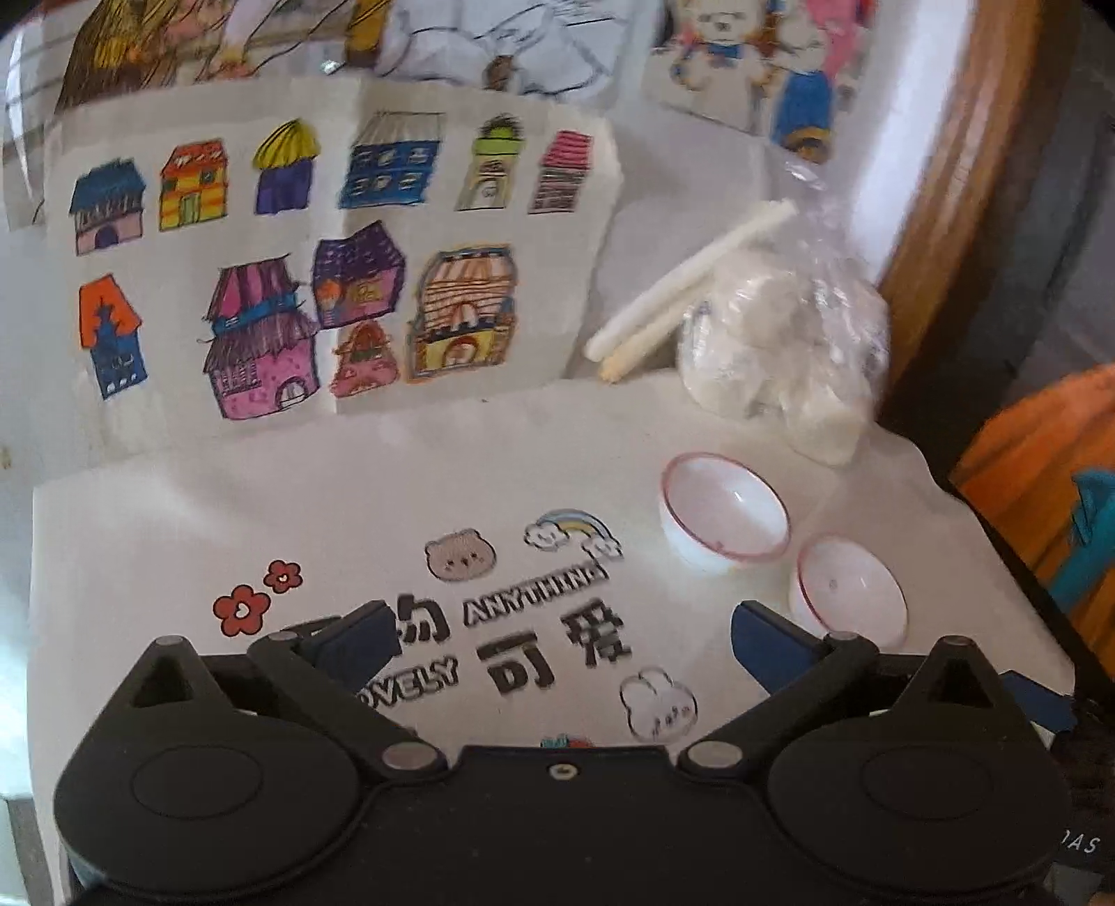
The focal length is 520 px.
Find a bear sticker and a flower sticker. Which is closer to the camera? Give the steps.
Bear sticker: pixel (462, 555), depth ~ 28.5 cm
Flower sticker: pixel (242, 611), depth ~ 22.4 cm
Depths: 22.4 < 28.5
Closer: flower sticker
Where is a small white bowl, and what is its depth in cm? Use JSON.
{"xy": [725, 520], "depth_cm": 33.5}
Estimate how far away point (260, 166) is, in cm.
20.4
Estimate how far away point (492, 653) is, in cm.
24.6
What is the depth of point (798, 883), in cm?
3.6
